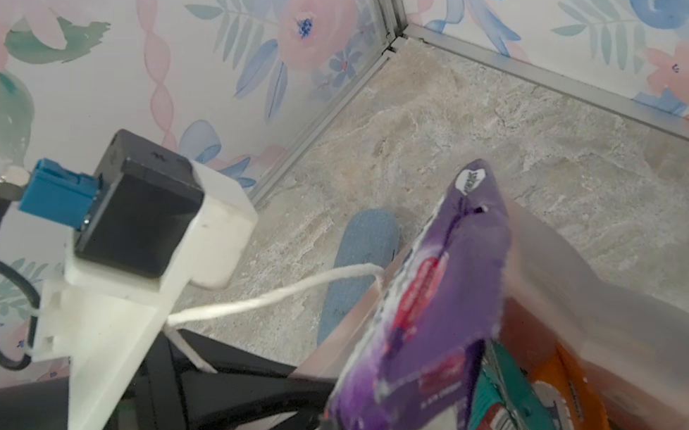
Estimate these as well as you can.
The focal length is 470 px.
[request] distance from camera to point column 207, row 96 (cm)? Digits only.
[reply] 57.1
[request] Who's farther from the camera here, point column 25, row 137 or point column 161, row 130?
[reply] point column 161, row 130
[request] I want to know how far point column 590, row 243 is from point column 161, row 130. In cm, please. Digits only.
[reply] 47.3
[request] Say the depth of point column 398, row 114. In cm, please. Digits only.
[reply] 61.5
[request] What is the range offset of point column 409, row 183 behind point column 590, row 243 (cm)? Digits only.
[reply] 9.8
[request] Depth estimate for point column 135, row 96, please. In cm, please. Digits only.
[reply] 50.3
